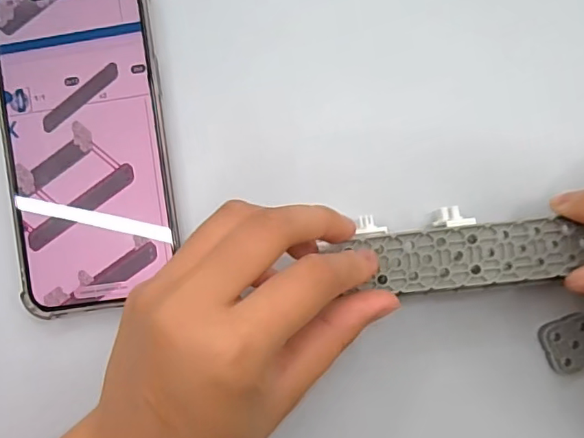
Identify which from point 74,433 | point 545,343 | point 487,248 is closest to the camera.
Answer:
point 74,433

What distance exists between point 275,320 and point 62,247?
0.426 feet

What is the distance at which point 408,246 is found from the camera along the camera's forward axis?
0.232 meters

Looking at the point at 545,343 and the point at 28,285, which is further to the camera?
the point at 545,343

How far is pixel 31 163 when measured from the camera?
241 mm

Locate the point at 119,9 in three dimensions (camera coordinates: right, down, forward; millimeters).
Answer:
(-84, -101, 246)

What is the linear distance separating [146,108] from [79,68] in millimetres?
38

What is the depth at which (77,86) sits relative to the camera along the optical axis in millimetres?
244

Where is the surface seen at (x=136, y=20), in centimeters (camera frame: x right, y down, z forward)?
(-7.6, -9.6, 24.7)

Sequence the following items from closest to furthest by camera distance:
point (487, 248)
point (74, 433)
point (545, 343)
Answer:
point (74, 433)
point (487, 248)
point (545, 343)

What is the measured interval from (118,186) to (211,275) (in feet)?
0.320

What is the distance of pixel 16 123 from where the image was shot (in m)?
0.240

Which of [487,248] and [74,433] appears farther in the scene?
[487,248]

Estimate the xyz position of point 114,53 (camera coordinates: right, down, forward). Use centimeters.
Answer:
(-8.6, -8.0, 24.6)

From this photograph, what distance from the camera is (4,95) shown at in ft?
0.783

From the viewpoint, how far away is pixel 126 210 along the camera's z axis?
0.246m

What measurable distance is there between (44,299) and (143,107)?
0.344 ft

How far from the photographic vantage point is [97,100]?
24.5 centimetres

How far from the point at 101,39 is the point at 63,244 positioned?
0.101 metres

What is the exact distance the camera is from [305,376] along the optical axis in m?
0.203

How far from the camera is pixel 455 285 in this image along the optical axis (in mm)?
232

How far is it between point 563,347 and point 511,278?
6.1cm

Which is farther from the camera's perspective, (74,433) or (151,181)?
(151,181)
